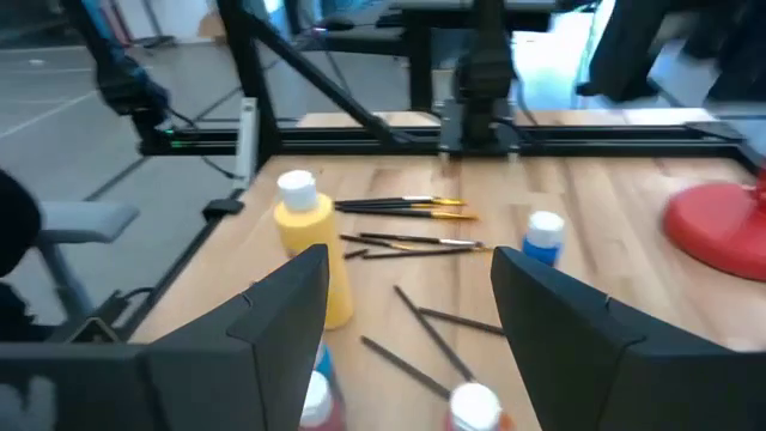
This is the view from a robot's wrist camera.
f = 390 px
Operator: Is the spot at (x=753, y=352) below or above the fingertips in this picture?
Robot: Below.
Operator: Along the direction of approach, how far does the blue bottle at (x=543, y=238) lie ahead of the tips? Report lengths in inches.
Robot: Approx. 8.3 in.
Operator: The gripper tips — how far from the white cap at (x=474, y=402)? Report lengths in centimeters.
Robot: Approx. 14.4 cm.
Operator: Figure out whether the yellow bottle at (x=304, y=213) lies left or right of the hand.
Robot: Left.
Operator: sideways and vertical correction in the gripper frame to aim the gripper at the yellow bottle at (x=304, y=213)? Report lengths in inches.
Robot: 2.8 in left; 2.0 in down.
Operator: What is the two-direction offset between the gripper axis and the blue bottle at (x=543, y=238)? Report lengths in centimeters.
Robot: 13.0 cm right; 8.0 cm down.
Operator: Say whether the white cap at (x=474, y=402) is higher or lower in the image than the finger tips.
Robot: Lower.
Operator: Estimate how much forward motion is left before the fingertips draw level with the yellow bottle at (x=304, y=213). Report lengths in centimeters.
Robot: Approx. 19.5 cm.
